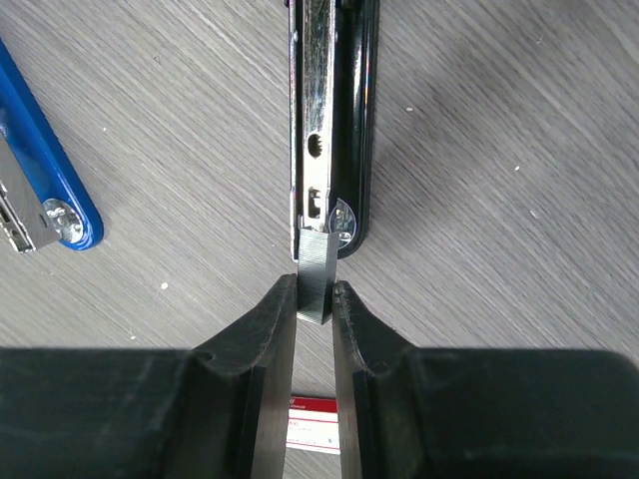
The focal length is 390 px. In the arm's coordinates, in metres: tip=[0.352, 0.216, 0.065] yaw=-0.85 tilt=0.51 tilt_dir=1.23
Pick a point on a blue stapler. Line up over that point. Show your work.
Blue stapler: pixel (47, 209)
Going straight down, the gripper lands at: (313, 286)
Offset right in the image ~ -0.171 m
Offset up in the image ~ 0.000 m
Image right, in the arm's axes = (cos(yaw), sin(yaw)) = (cos(-0.85), sin(-0.85)) = (0.660, -0.751)
Image up, in the arm's axes = (-sin(yaw), cos(yaw)) = (0.751, 0.660)
Move = offset right * image right + offset up * image up = -0.171 * (0.660, -0.751) + 0.000 * (0.751, 0.660) = (-0.113, 0.128) m
Goal = tip + move = (0.352, 0.216) + (-0.113, 0.128) = (0.239, 0.344) m
Length of the move = sqrt((-0.113)**2 + 0.128**2) = 0.171 m
Lined up before the move (within 0.02 m)? 0.171 >= 0.02, so no
